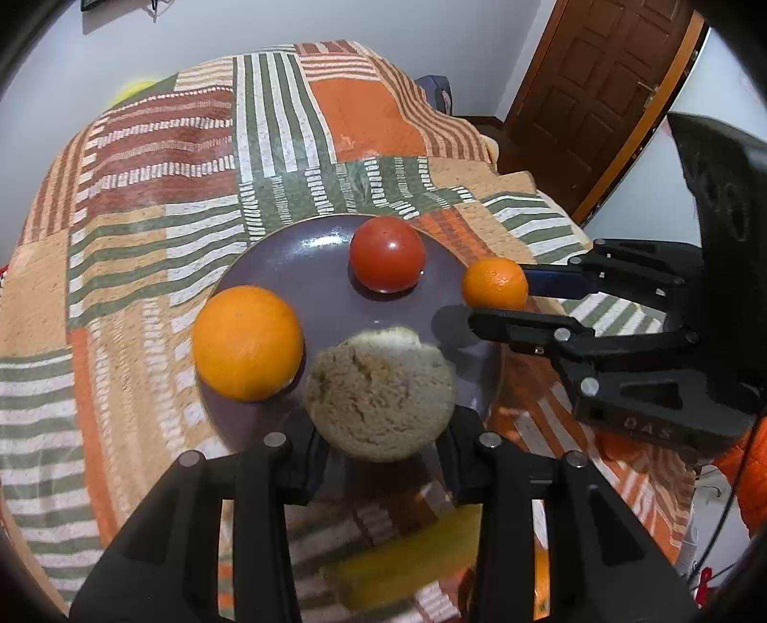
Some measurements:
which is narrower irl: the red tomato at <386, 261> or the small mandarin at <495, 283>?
The small mandarin.
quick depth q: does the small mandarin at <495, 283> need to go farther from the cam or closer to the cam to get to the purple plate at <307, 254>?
Farther.
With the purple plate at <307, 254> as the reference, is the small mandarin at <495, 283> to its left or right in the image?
Right.
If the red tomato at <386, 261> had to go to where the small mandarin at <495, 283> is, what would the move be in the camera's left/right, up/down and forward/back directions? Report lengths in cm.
Right: 4.9 cm, down: 1.6 cm, back: 4.5 cm.
